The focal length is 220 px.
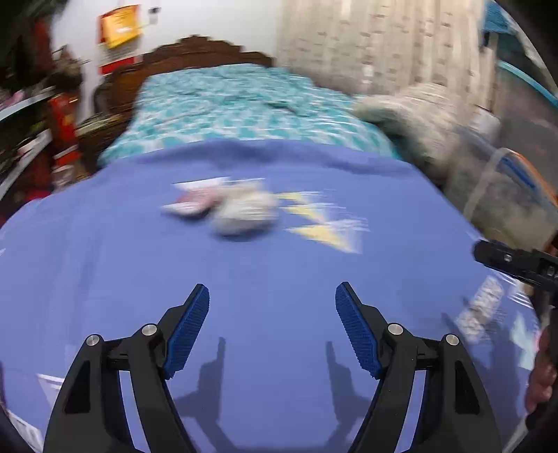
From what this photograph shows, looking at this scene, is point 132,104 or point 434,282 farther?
point 132,104

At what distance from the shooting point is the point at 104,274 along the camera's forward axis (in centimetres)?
16.8

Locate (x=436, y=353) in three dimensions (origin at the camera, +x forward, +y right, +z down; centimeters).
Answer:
(5.7, 6.5, 4.8)

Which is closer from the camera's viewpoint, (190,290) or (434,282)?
(190,290)

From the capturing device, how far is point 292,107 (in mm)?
861

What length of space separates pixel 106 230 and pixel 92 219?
5.1 cm

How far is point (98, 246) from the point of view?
194 mm

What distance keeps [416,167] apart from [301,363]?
0.745 metres

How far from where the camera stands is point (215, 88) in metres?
1.210

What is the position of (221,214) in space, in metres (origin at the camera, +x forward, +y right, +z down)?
(0.215, -0.054, -0.021)

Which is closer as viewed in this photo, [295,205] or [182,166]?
[295,205]

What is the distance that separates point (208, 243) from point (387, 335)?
19.4 cm

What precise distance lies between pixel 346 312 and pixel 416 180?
1.522 feet

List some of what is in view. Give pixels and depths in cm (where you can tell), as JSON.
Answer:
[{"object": "blue printed sheet", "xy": [279, 265], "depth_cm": 20.8}, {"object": "clear storage box", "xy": [506, 195]}, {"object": "wooden headboard", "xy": [195, 52]}, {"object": "blurred pink-and-white wrapper", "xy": [190, 204], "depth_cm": 25.8}, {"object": "checked pillow", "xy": [419, 115], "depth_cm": 47.6}, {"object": "crumpled white paper ball", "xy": [244, 214], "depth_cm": 21.3}]

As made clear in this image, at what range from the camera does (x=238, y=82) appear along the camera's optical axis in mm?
1387

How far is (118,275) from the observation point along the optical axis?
172mm

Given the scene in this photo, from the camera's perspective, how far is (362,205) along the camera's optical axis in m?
0.309

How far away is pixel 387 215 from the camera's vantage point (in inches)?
11.63
